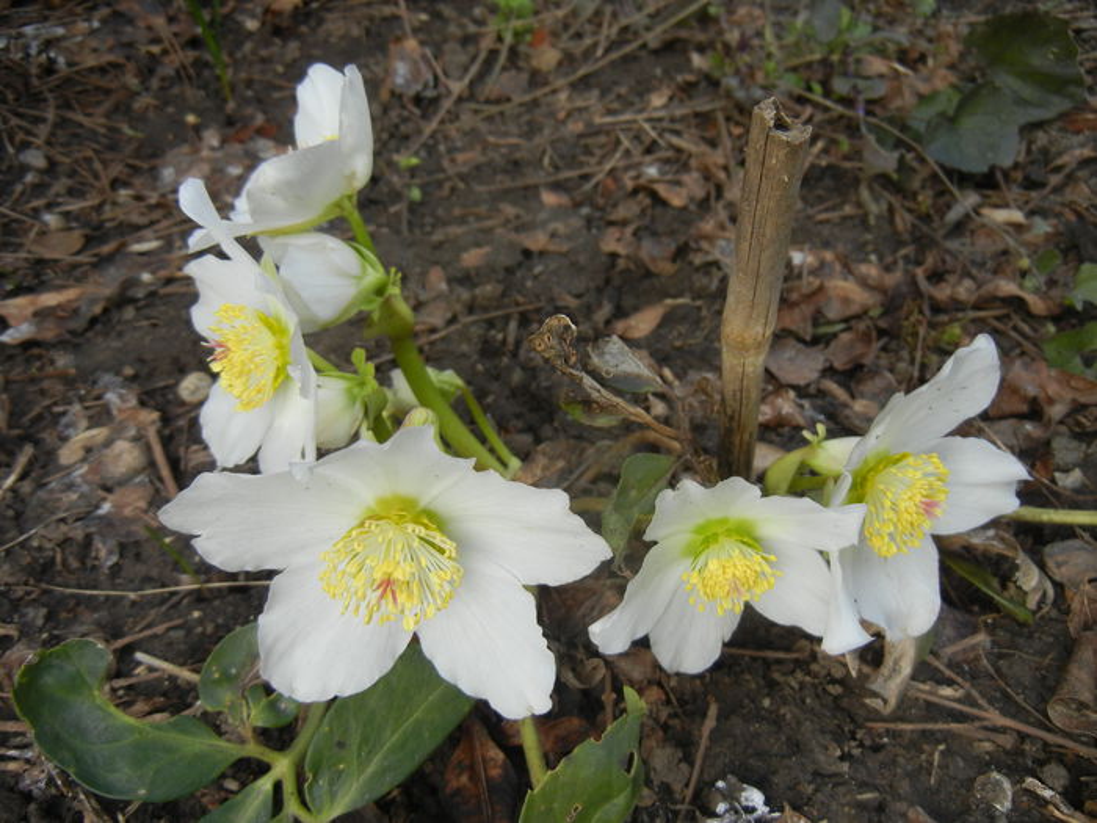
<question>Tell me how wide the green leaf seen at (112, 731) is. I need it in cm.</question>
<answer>That'd be about 2.5 cm.</answer>
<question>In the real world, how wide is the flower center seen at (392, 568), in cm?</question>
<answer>Looks like 2.5 cm.</answer>
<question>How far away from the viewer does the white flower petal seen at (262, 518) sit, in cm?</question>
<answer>Its depth is about 20.8 cm.</answer>
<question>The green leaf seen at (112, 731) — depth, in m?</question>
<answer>Estimated at 0.228 m.</answer>
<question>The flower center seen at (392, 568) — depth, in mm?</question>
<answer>Depth: 213 mm.</answer>
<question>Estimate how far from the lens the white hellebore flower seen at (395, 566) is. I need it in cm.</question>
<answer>Approximately 21.3 cm.</answer>
